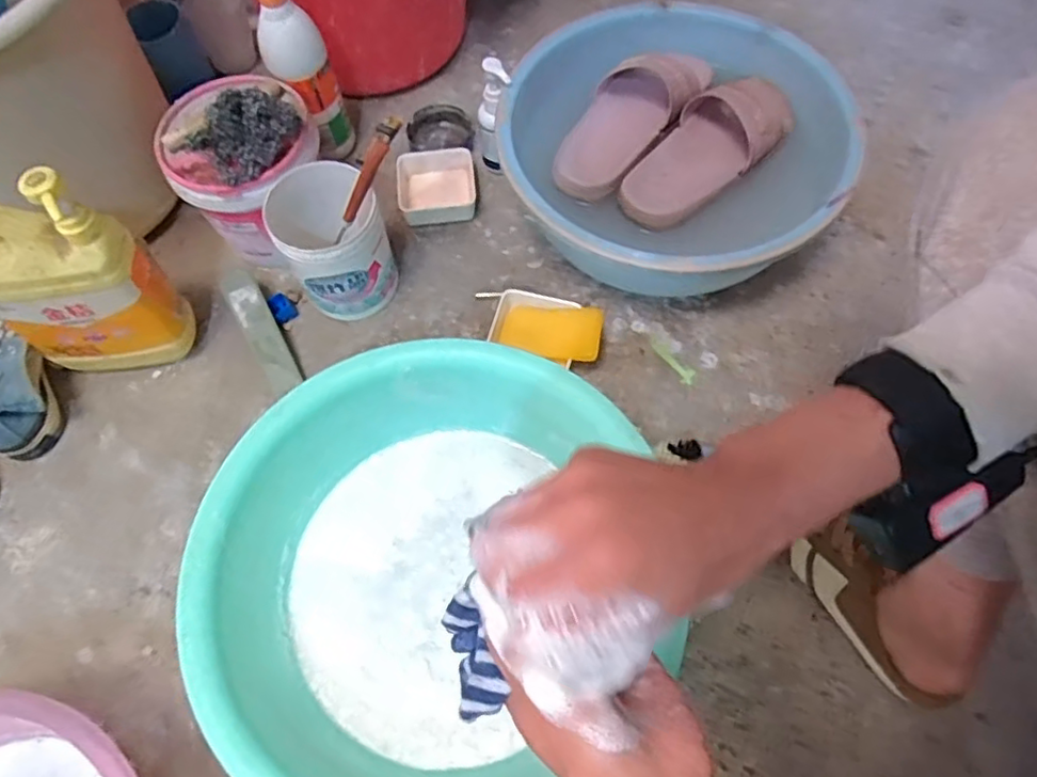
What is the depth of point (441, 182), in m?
0.79
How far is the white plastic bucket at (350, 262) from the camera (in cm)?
71.0
